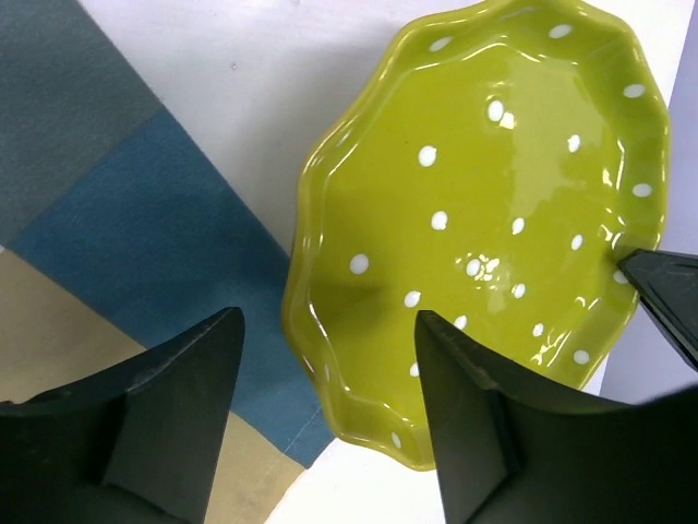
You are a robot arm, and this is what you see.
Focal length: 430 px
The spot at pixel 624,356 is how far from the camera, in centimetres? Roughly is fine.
around 60 cm
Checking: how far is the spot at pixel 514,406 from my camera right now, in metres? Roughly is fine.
around 0.06 m
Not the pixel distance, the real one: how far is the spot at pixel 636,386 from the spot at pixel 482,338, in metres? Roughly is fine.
around 0.54 m
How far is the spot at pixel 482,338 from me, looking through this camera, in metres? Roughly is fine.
around 0.20 m
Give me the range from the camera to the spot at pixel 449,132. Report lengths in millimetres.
around 157 mm
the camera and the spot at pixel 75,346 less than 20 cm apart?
yes
